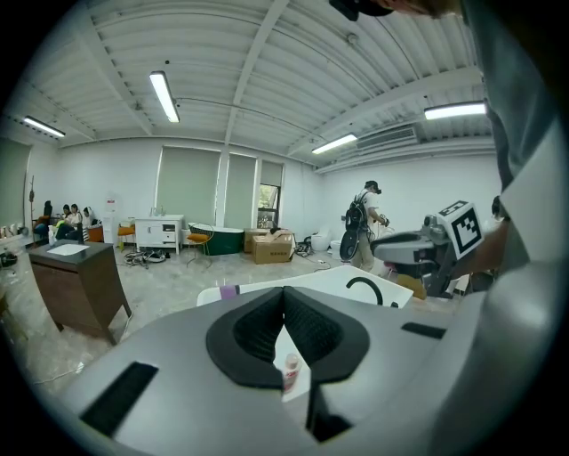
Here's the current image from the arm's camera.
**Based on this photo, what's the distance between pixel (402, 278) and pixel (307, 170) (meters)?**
3.726 meters

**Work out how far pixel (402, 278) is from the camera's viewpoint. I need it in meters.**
1.783 meters

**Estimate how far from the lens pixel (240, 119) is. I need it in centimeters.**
212.0 centimeters

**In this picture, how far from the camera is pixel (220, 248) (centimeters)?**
269.8 centimeters

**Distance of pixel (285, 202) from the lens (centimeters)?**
390.2 centimeters

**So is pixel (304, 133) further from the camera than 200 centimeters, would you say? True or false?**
true

